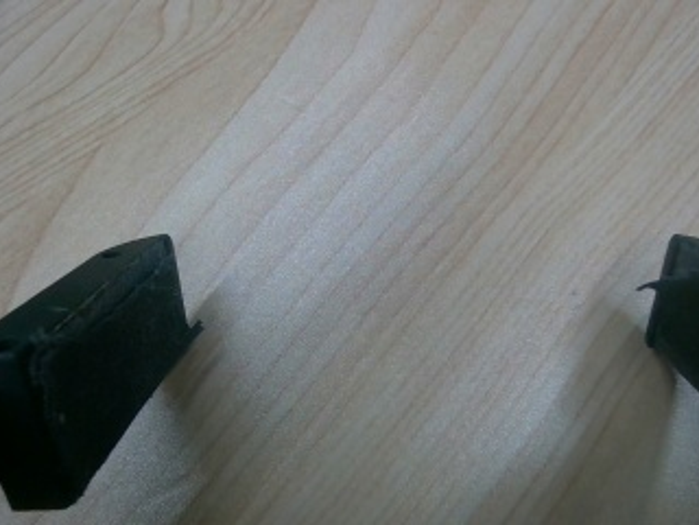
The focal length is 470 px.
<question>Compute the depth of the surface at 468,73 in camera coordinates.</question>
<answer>12.2 cm</answer>
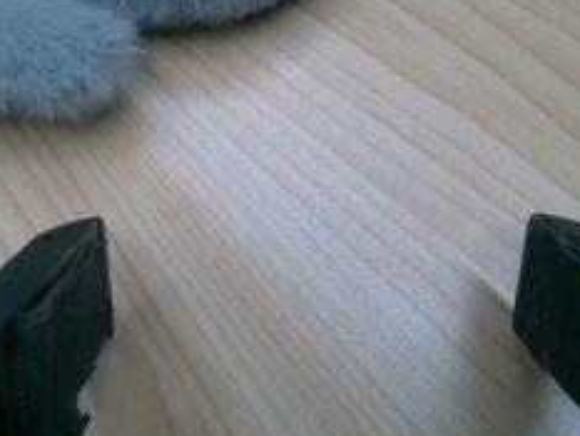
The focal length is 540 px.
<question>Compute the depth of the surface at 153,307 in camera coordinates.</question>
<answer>10.3 cm</answer>
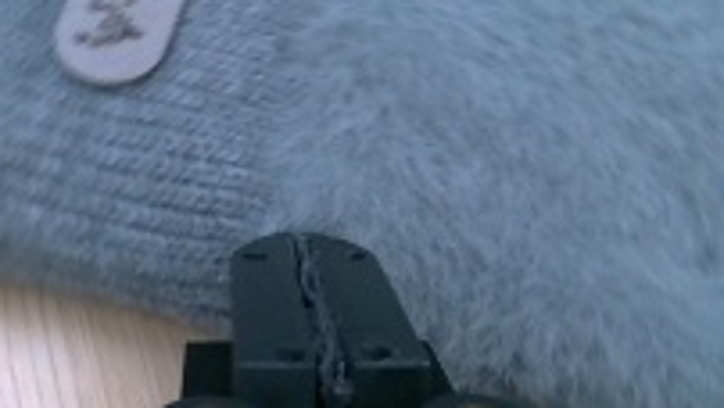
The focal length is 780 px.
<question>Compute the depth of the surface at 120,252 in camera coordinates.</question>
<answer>10.5 cm</answer>
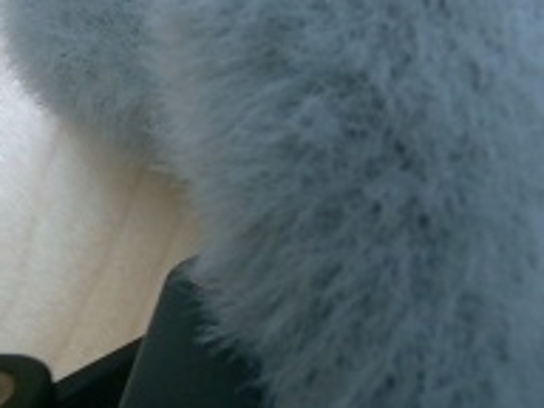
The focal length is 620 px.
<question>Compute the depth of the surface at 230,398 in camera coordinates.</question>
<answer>6.3 cm</answer>
